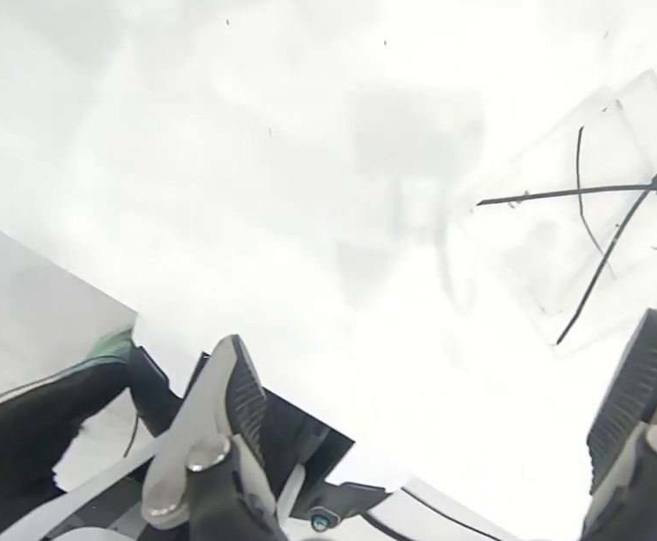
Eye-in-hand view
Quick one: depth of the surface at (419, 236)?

Roughly 21.7 cm.

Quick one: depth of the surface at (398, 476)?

Roughly 71.1 cm.

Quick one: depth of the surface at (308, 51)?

Roughly 21.1 cm.

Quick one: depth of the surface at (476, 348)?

Roughly 22.4 cm.

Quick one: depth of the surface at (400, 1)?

Roughly 18.8 cm.

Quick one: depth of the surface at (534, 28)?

Roughly 16.8 cm.

